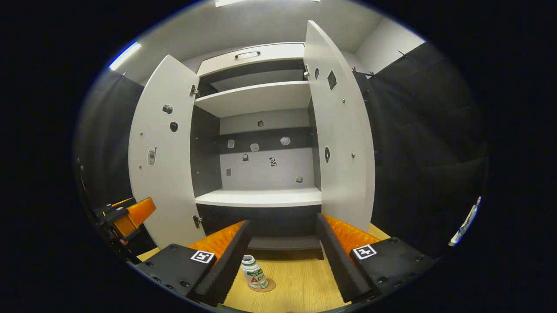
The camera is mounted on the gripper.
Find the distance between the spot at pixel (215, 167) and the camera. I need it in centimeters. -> 68.4cm.
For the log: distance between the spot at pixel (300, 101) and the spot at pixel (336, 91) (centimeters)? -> 38.9cm.
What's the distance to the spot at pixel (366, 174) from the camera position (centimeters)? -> 16.1cm.
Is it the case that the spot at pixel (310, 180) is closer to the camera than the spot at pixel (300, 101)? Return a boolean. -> False
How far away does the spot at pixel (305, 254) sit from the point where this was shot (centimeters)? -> 51.2cm.
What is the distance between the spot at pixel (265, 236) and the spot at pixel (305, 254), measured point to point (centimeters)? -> 22.6cm.
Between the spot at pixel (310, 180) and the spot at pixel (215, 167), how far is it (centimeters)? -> 51.2cm.
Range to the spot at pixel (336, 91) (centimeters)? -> 21.7cm.
